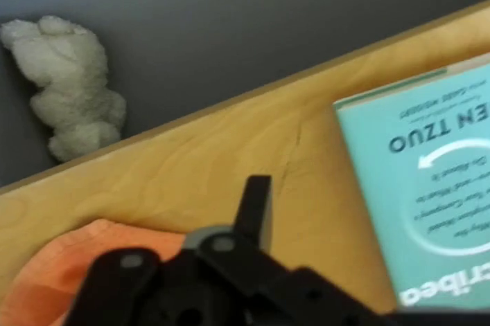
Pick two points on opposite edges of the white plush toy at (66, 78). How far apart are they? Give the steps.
True span ≈ 8.7 cm
Edges: (37, 92), (107, 61)
Apparent span = √((107 − 37)² + (92 − 61)²) = 77 px
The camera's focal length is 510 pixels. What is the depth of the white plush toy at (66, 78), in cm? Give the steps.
Distance = focal length × true span / apparent span = 510 × 8.7 / 77 = 57.6 cm
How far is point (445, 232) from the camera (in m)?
0.447
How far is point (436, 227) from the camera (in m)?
0.444
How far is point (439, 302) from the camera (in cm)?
47.5
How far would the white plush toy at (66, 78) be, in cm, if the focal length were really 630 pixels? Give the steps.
Distance = focal length × true span / apparent span = 630 × 8.7 / 77 = 71.2 cm
